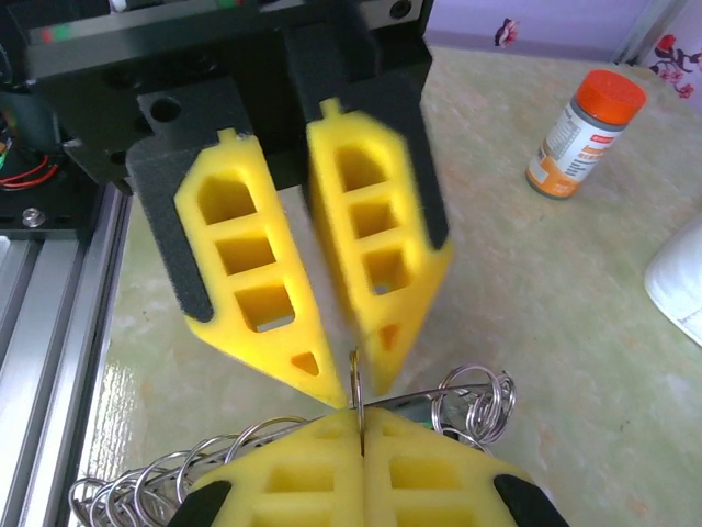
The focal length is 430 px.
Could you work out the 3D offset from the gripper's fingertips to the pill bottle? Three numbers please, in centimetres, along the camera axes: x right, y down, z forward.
(20.2, -16.9, 24.6)

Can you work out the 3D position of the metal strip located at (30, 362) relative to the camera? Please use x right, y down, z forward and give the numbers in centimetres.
(-19.1, 5.8, 25.0)

